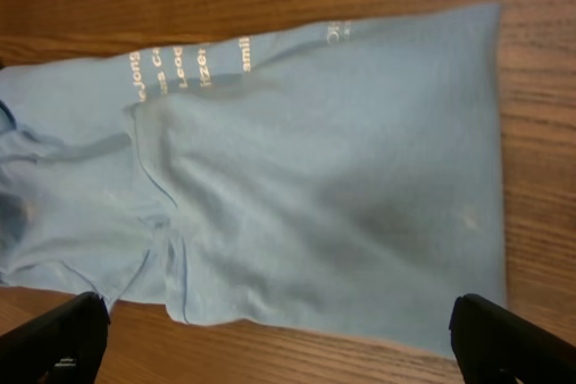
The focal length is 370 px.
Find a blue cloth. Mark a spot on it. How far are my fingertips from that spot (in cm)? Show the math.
Where the fingertips would meet: pixel (277, 313), depth ≈ 9.5 cm
Blue cloth: pixel (250, 177), depth ≈ 22.6 cm
Ahead = object depth − fingertip depth = 22.6 − 9.5 = 13.1 cm
Right of the fingertips ≈ -1.7 cm
Down from the fingertips ≈ -3.5 cm
Distance = √(ahead² + right² + down²) = √(13.1² + (-1.7)² + (-3.5)²) = 13.7 cm
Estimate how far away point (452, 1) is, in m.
0.189
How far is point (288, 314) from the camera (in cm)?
23.3
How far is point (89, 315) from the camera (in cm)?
8.7
